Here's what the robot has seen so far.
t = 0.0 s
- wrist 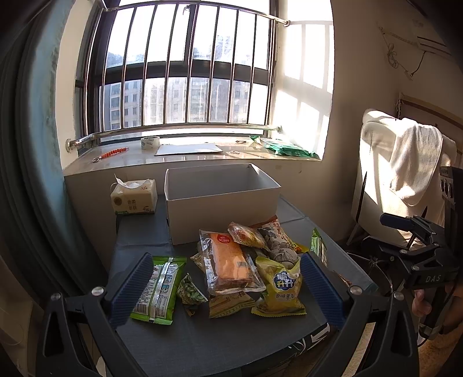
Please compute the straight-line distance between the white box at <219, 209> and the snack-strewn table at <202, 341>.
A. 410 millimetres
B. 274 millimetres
B
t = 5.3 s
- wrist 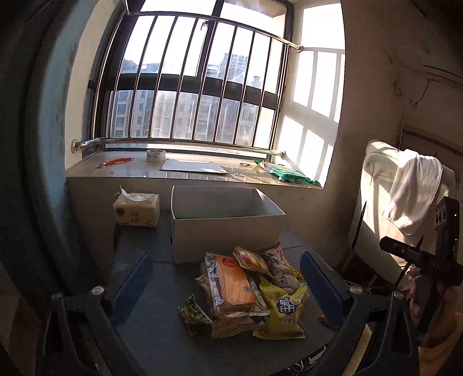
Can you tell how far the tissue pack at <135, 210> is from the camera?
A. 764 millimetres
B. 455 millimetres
B
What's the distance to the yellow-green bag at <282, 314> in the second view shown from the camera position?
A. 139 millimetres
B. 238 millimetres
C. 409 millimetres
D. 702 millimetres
B
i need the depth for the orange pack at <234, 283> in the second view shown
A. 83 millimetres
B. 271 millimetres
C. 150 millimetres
B
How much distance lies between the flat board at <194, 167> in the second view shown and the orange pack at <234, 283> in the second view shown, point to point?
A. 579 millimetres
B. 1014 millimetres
A
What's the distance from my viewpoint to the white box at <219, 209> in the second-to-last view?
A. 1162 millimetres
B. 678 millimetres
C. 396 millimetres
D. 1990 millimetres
C
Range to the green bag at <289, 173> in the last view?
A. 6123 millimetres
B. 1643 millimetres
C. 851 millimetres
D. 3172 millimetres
C
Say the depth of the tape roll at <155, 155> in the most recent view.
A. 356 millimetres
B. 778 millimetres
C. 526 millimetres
B
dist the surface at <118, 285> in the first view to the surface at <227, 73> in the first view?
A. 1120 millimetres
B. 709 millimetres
A
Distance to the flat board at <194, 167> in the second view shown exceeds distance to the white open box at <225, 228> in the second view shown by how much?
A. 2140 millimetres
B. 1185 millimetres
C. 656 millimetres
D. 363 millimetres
D
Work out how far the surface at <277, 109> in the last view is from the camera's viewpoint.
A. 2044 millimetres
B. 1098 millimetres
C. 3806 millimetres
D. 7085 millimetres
B
